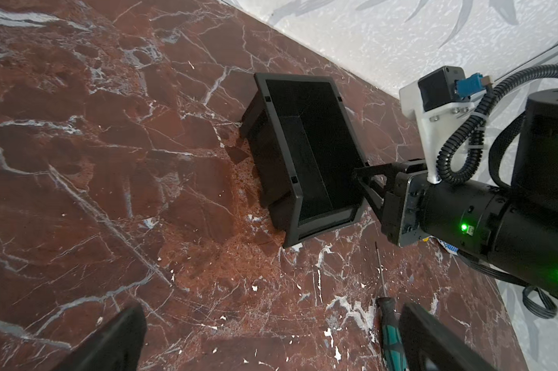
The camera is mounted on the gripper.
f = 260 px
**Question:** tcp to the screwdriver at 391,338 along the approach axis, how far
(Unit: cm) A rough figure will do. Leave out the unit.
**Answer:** 15

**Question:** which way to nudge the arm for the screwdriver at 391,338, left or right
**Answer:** right

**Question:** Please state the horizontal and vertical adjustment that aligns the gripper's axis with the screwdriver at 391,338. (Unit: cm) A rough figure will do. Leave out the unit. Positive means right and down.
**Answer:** [16, 24]

